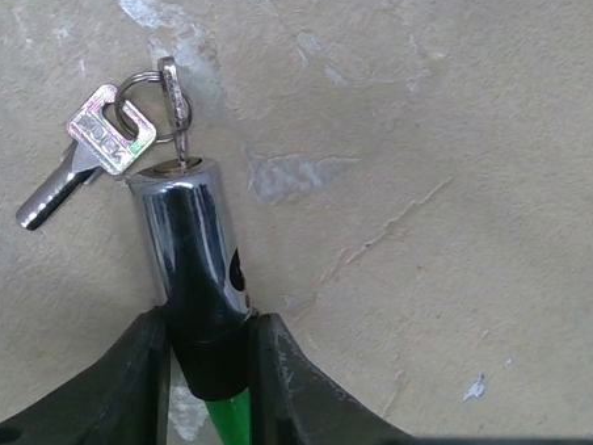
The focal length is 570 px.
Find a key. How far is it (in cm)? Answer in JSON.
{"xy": [99, 151], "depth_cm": 14.0}
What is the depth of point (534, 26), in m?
0.145
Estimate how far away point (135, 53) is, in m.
0.135
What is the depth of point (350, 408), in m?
0.087
